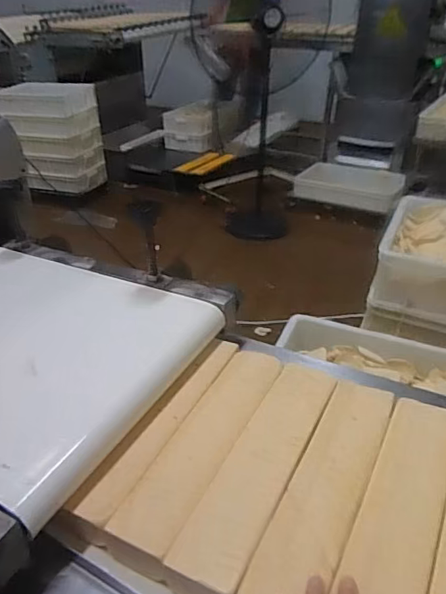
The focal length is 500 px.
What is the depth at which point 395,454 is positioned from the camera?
0.61 m

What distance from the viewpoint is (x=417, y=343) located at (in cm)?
128.1

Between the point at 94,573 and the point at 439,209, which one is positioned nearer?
the point at 94,573

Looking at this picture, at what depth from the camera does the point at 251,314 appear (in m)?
2.65

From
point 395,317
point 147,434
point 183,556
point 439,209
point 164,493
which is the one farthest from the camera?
point 439,209

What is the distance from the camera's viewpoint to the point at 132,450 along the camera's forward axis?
1.984ft

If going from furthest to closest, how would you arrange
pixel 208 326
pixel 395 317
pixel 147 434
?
pixel 395 317
pixel 208 326
pixel 147 434

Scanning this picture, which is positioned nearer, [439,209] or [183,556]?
[183,556]

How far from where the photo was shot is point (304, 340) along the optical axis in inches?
49.99

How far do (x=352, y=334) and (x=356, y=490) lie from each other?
0.73m

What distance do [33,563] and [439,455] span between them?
0.48m

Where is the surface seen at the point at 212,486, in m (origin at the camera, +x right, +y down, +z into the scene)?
(-0.013, 0.219, 0.562)

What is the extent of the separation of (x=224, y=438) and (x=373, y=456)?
177 mm

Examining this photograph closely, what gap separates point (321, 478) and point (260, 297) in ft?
6.86

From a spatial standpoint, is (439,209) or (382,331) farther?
(439,209)

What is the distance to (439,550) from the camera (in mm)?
508

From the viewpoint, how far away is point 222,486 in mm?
561

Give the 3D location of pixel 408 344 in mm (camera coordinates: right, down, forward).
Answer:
(440, 121, 1262)

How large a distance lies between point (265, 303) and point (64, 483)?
7.108 ft

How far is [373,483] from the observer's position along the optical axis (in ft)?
1.88

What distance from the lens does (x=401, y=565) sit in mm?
491

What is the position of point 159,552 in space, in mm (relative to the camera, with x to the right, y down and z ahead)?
(-67, 267, 499)

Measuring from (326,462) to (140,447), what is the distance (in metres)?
0.23
